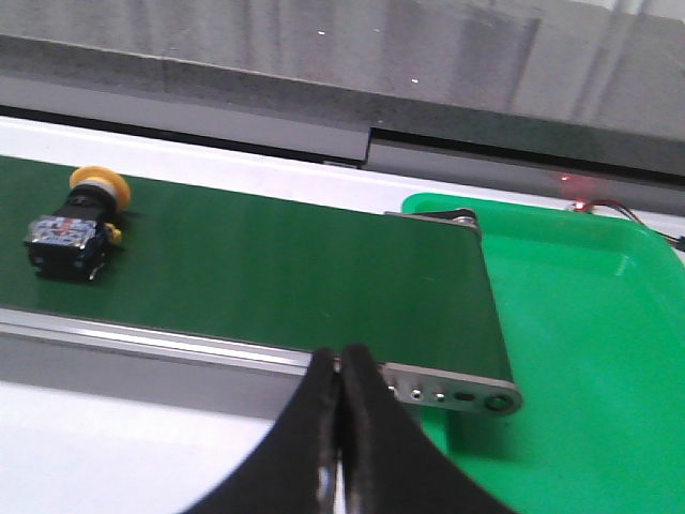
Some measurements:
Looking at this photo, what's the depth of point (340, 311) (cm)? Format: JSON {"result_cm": 33.0}
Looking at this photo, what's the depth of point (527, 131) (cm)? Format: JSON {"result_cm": 56.3}
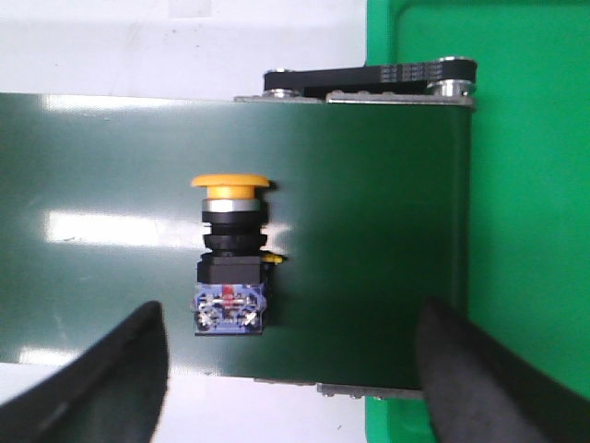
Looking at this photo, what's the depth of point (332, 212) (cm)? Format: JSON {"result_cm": 24.3}
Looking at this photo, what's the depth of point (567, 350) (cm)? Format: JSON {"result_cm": 29.8}
